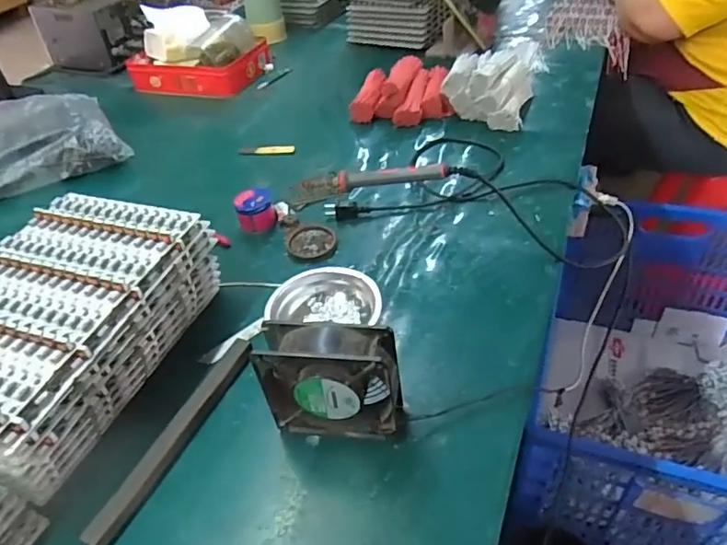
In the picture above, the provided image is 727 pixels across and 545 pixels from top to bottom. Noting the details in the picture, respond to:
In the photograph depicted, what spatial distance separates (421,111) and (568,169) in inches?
10.55

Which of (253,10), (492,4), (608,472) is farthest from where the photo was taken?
(492,4)

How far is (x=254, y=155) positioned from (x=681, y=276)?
106.6 centimetres

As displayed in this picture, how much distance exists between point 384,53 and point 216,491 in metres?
0.993

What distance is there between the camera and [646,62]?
1190mm

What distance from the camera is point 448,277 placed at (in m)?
0.668

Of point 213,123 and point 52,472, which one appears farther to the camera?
point 213,123

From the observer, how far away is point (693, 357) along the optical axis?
1.365 m

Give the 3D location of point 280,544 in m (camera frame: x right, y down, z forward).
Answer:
(-0.071, 0.233, 0.465)

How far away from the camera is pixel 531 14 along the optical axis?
1.379 m

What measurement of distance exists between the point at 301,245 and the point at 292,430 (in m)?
0.274

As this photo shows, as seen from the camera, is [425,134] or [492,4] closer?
[425,134]

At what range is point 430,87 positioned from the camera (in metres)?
0.973

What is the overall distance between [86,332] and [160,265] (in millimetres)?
101

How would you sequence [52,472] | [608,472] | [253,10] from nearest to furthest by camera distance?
[52,472]
[608,472]
[253,10]

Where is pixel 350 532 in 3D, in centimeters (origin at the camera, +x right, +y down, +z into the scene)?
(-1.1, 22.0, 46.0)

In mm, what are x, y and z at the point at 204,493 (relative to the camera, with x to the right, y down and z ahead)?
(-148, 206, 506)

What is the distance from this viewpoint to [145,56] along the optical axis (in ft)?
3.606

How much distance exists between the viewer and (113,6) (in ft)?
3.643

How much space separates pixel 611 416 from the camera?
1.210 m

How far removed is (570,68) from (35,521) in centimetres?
107.5

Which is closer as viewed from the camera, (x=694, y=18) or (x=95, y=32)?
(x=694, y=18)

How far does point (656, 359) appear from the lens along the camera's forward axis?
1.377 m
